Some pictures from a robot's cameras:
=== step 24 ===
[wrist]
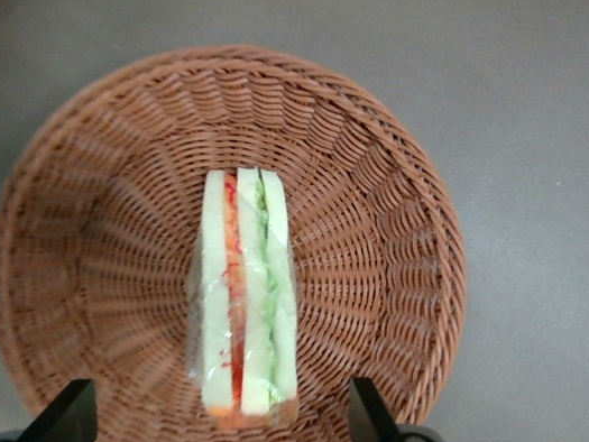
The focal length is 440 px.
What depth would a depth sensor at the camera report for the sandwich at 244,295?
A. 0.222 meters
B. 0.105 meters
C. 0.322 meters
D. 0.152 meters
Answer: A.
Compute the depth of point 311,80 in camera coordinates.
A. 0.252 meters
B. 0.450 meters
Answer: A.
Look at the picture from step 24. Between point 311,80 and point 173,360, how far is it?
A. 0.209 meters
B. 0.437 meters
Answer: A.
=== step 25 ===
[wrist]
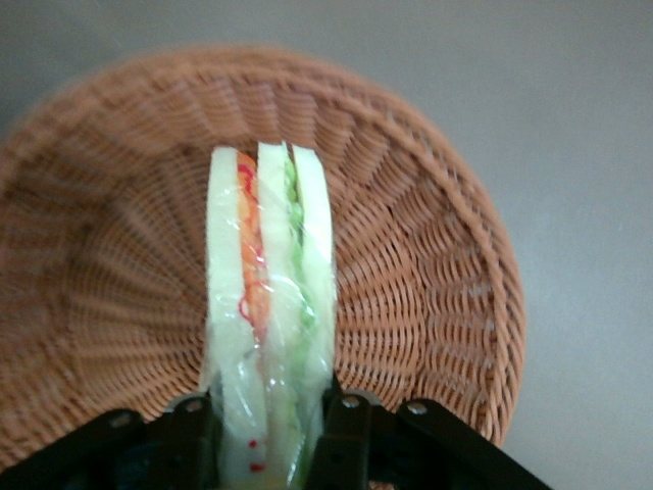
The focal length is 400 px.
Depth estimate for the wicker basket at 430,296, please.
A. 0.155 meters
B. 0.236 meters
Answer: B.
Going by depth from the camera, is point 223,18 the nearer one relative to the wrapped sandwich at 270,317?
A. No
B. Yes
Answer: A.
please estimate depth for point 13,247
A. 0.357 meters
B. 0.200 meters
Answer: B.
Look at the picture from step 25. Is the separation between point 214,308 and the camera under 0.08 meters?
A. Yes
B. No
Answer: B.
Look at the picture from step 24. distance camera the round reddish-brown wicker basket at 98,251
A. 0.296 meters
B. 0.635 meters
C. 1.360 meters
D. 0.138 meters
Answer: A.
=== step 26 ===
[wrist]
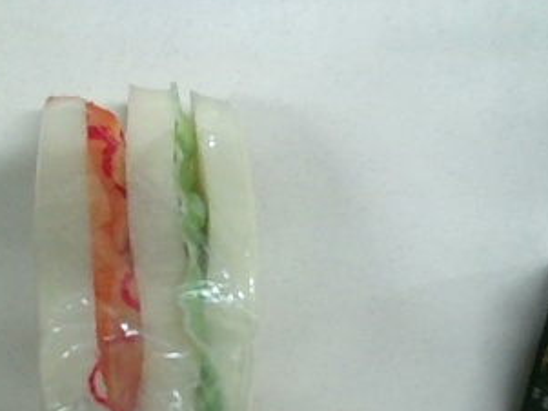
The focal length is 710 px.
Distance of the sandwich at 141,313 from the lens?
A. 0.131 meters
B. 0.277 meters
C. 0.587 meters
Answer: A.
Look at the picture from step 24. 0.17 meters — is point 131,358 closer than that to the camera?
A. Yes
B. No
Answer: B.
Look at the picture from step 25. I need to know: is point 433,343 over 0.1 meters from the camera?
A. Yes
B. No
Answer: A.
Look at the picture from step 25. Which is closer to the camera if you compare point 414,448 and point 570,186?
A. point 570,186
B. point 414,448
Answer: B.
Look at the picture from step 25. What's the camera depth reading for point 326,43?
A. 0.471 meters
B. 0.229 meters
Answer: B.
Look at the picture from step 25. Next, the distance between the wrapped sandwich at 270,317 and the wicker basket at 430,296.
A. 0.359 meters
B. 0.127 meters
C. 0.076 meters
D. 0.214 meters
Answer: B.
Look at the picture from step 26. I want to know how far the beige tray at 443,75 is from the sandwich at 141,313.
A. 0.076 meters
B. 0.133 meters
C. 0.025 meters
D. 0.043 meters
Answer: B.
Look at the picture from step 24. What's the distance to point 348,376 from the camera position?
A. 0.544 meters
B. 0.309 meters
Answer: B.
